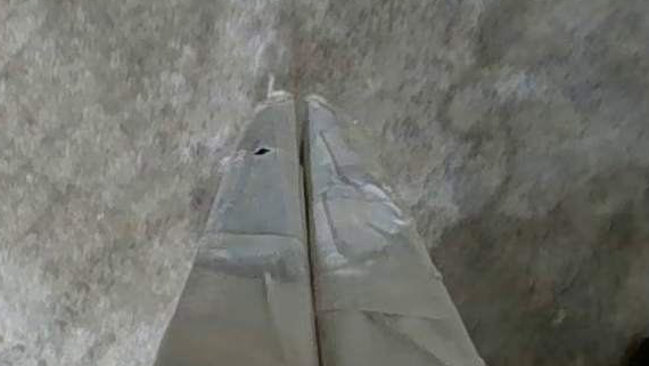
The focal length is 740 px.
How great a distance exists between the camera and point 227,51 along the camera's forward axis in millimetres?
522

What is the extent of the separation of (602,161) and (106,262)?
0.37 m

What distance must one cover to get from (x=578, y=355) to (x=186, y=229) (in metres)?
0.31

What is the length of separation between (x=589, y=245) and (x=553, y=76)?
129 millimetres

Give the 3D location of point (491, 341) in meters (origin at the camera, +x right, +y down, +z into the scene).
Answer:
(0.122, 0.119, 0.579)

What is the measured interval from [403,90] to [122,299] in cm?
25.8

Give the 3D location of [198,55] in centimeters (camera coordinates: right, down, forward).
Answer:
(-9.2, -9.2, 51.9)

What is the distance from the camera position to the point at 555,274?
578mm

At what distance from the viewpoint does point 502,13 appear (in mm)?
543

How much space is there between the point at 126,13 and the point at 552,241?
0.35 m

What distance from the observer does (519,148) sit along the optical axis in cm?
56.0

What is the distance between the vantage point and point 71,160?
1.694ft

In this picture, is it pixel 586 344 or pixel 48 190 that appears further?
pixel 586 344

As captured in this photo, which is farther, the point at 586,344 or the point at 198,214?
the point at 586,344

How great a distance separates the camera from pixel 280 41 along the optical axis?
52.6cm

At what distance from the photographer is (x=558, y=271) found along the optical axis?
1.897ft

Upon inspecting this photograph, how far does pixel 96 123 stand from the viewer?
51.6cm

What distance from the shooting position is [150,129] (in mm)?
522

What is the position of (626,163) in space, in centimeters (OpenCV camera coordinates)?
(21.8, -1.5, 57.1)
